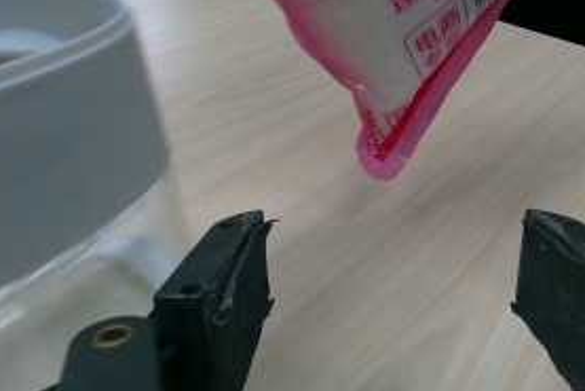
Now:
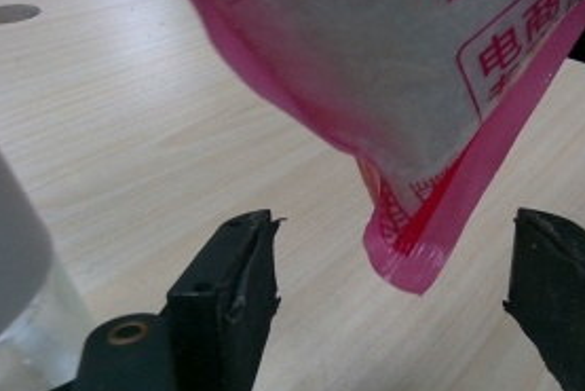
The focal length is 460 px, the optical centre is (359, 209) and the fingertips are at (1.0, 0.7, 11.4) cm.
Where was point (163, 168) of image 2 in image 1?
[195, 126]
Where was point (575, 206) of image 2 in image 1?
[554, 157]
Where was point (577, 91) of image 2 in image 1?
[561, 65]
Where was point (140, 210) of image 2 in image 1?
[180, 158]
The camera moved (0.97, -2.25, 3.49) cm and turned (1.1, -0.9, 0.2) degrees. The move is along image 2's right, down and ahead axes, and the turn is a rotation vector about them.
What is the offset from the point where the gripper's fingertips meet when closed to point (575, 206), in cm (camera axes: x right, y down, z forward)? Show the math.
Same point in image 1: (554, 157)
Lens distortion: small
Without the rotation = (554, 157) rotated by (-1.1, 0.9, -0.2) degrees = (562, 165)
Disparity in y = 165 - 206 = -41 px
Pixels from centre = 165 - 209 = -44 px
Depth = (focal length * move down - pixels from centre * move ahead) / disparity = (460 * (-2.25) - (-44) * 3.49) / (-41) = (-1035 - (-153.56)) / (-41) = -881.44 / (-41) = 21.5 cm
Right of the camera = (x - centre x) * depth / focal length = (575 - 359) * 21.5 / 460 = 10.1 cm
Down from the camera = (y - centre y) * depth / focal length = (206 - 209) * 21.5 / 460 = -0.1 cm
From the fingertips = (right, down, depth) - fingertips = (10.1, -0.1, 21.5) - (1.0, 0.7, 11.4) = (9.1, -0.8, 10.1) cm
If I closed now, would that point be between the fingertips? no
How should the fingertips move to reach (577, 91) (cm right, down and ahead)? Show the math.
Same point in image 1: (561, 65)
Lens distortion: small
Without the rotation = (561, 65) rotated by (-1.1, 0.9, -0.2) degrees = (568, 73)
Disparity in y = 73 - 91 = -18 px
Pixels from centre = 73 - 209 = -136 px
Depth = (focal length * move down - pixels from centre * move ahead) / disparity = (460 * (-2.25) - (-136) * 3.49) / (-18) = (-1035 - (-474.64)) / (-18) = -560.36 / (-18) = 31.1 cm
Right of the camera = (x - centre x) * depth / focal length = (577 - 359) * 31.1 / 460 = 14.7 cm
Down from the camera = (y - centre y) * depth / focal length = (91 - 209) * 31.1 / 460 = -8.0 cm
From the fingertips = (right, down, depth) - fingertips = (14.7, -8.0, 31.1) - (1.0, 0.7, 11.4) = (13.7, -8.7, 19.7) cm
If I closed now, would that point be between the fingertips? no
